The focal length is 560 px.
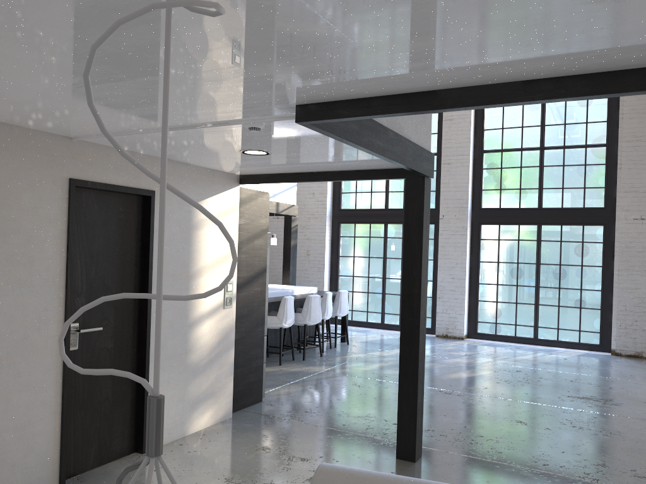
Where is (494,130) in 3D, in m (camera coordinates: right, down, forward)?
(3.27, -2.30, 10.67)

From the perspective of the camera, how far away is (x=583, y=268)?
9.91 metres

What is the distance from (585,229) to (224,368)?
24.5 ft

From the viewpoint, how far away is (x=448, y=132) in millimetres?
10765

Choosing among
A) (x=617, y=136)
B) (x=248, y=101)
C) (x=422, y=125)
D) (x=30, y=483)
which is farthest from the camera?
(x=617, y=136)

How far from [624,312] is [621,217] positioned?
1591mm

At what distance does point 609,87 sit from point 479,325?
9.18 meters

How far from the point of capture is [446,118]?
10.8 metres

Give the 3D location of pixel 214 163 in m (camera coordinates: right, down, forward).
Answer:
(-0.89, -0.71, 4.58)

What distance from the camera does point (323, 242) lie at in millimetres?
12022

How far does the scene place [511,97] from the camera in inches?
85.7

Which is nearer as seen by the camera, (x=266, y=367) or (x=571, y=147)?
(x=266, y=367)

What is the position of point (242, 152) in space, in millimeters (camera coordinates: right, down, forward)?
(-569, -697, 3954)

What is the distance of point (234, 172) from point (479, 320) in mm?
7107

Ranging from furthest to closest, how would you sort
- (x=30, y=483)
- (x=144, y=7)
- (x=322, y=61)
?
(x=30, y=483)
(x=322, y=61)
(x=144, y=7)

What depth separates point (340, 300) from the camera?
30.5 feet

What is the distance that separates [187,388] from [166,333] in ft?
1.84

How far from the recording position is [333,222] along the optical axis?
12.2 meters

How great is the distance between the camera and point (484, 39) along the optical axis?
1.76 metres

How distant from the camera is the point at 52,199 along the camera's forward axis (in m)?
3.55

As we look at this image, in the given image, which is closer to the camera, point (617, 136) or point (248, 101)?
point (248, 101)

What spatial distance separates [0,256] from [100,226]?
785 millimetres

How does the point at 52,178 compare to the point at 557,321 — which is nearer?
the point at 52,178
